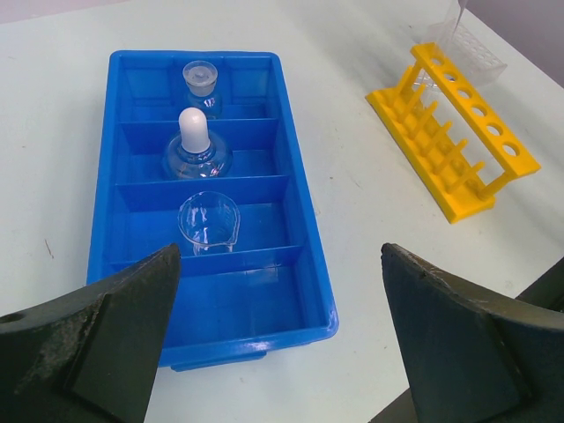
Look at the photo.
Is the yellow rack seen at [453, 181] closest to the left or right edge of the photo?
Answer:
right
Would nudging the camera leftward bring the yellow rack seen at [453, 181] closer to the middle of the view?
Answer:
no
